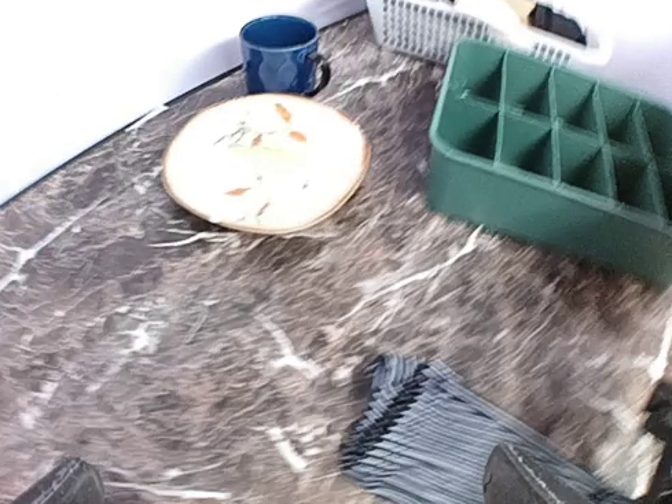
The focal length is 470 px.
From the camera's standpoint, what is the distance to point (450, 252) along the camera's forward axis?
421 mm

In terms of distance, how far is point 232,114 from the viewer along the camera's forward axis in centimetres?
49.5

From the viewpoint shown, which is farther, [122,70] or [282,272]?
[122,70]

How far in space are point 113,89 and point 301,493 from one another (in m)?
0.46

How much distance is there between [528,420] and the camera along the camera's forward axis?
32.8 centimetres

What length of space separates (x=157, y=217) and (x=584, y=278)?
0.41 metres

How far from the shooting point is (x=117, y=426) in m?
0.30

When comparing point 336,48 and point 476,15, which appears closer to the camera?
point 476,15

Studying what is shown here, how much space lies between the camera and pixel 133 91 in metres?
0.50

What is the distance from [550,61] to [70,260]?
575 millimetres

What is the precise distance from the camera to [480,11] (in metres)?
0.50

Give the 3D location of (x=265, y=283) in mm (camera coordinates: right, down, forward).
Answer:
(-58, 26, 389)

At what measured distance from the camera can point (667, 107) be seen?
0.46 m

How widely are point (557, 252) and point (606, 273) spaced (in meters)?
0.06

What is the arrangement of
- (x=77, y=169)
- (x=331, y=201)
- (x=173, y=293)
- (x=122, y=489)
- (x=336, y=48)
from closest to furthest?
(x=122, y=489)
(x=173, y=293)
(x=331, y=201)
(x=77, y=169)
(x=336, y=48)

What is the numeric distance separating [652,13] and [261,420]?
786 millimetres

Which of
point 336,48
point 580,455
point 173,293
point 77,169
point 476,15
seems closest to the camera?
point 580,455

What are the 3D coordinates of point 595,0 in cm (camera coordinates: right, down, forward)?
(44.3, -40.6, 62.7)

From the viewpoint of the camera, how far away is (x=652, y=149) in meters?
0.49

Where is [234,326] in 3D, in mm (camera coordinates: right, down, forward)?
(-80, 59, 363)

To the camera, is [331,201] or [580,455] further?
[331,201]

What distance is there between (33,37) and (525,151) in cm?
52.2

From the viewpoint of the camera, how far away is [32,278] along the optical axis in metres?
0.37
